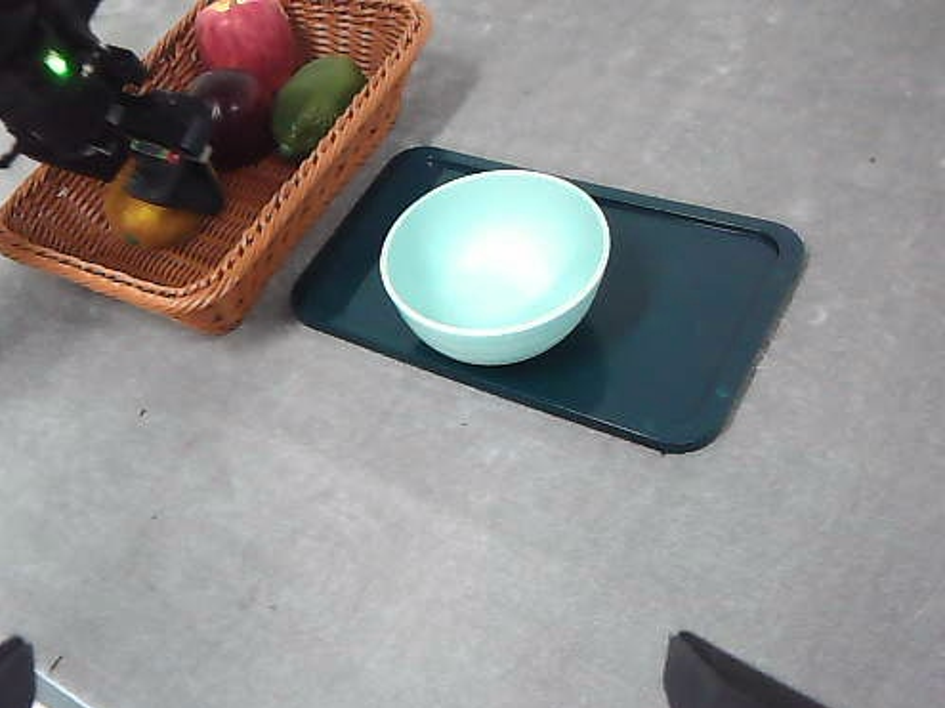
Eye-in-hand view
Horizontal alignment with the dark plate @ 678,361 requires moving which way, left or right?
It's right for the dark plate @ 678,361.
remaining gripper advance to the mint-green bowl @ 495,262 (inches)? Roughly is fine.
Around 16 in forward.
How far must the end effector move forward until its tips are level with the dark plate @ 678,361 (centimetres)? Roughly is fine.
Looks like 34 cm.
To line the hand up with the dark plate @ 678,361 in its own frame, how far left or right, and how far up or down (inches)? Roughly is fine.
Move the gripper 7 in right and 2 in down.
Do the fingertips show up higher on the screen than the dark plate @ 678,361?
No.
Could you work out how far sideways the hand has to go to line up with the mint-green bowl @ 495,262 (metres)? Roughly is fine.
Something like 0.09 m right.
